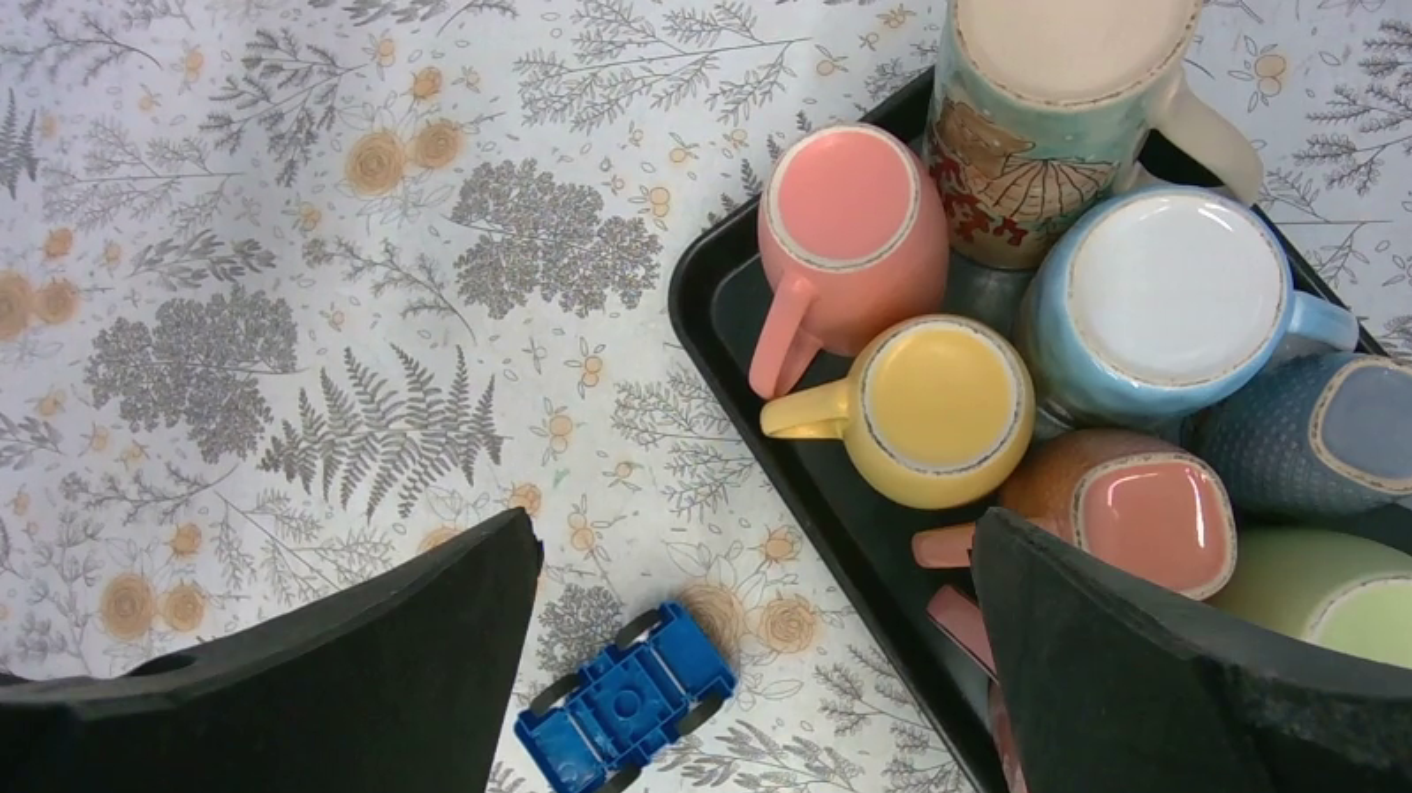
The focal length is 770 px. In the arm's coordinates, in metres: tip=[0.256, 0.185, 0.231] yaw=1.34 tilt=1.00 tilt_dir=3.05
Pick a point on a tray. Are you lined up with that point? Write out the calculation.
Tray: at (698, 304)
Going straight down, the gripper lands at: (857, 519)
Offset right in the picture ≈ -0.077 m
Offset up in the picture ≈ 0.107 m
Picture right, in the arm's axes = (cos(yaw), sin(yaw)) = (cos(1.34), sin(1.34)) = (0.229, 0.973)
Picture up, in the arm's axes = (-sin(yaw), cos(yaw)) = (-0.973, 0.229)
Move = offset right × picture right + offset up × picture up = -0.077 × (0.229, 0.973) + 0.107 × (-0.973, 0.229) = (-0.122, -0.050) m
New position = tip + move = (0.256, 0.185) + (-0.122, -0.050) = (0.134, 0.135) m
Length of the move = √((-0.122)² + (-0.050)²) = 0.132 m
Lined up (within 0.02 m)? 0.132 ≥ 0.02, so no
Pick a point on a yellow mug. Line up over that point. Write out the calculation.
Yellow mug: at (932, 410)
Going straight down, the gripper lands at: (857, 519)
Offset right in the picture ≈ 0.035 m
Offset up in the picture ≈ 0.038 m
Picture right, in the arm's axes = (cos(yaw), sin(yaw)) = (cos(1.34), sin(1.34)) = (0.229, 0.973)
Picture up, in the arm's axes = (-sin(yaw), cos(yaw)) = (-0.973, 0.229)
Move = offset right × picture right + offset up × picture up = 0.035 × (0.229, 0.973) + 0.038 × (-0.973, 0.229) = (-0.029, 0.043) m
New position = tip + move = (0.256, 0.185) + (-0.029, 0.043) = (0.227, 0.228) m
Length of the move = √((-0.029)² + 0.043²) = 0.052 m
Lined up before moving (within 0.02 m)? 0.052 ≥ 0.02, so no
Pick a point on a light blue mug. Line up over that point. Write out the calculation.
Light blue mug: at (1176, 301)
Going straight down, the gripper lands at: (857, 519)
Offset right in the picture ≈ 0.121 m
Offset up in the picture ≈ 0.077 m
Picture right, in the arm's axes = (cos(yaw), sin(yaw)) = (cos(1.34), sin(1.34)) = (0.229, 0.973)
Picture up, in the arm's axes = (-sin(yaw), cos(yaw)) = (-0.973, 0.229)
Move = offset right × picture right + offset up × picture up = 0.121 × (0.229, 0.973) + 0.077 × (-0.973, 0.229) = (-0.047, 0.135) m
New position = tip + move = (0.256, 0.185) + (-0.047, 0.135) = (0.209, 0.320) m
Length of the move = √((-0.047)² + 0.135²) = 0.143 m
Lined up before moving (within 0.02 m)? 0.143 ≥ 0.02, so no
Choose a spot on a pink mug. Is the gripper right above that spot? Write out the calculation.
Pink mug: at (849, 226)
Going straight down, the gripper lands at: (857, 519)
Offset right in the picture ≈ 0.008 m
Offset up in the picture ≈ 0.106 m
Picture right, in the arm's axes = (cos(yaw), sin(yaw)) = (cos(1.34), sin(1.34)) = (0.229, 0.973)
Picture up, in the arm's axes = (-sin(yaw), cos(yaw)) = (-0.973, 0.229)
Move = offset right × picture right + offset up × picture up = 0.008 × (0.229, 0.973) + 0.106 × (-0.973, 0.229) = (-0.101, 0.032) m
New position = tip + move = (0.256, 0.185) + (-0.101, 0.032) = (0.155, 0.217) m
Length of the move = √((-0.101)² + 0.032²) = 0.106 m
Lined up (within 0.02 m)? 0.106 ≥ 0.02, so no
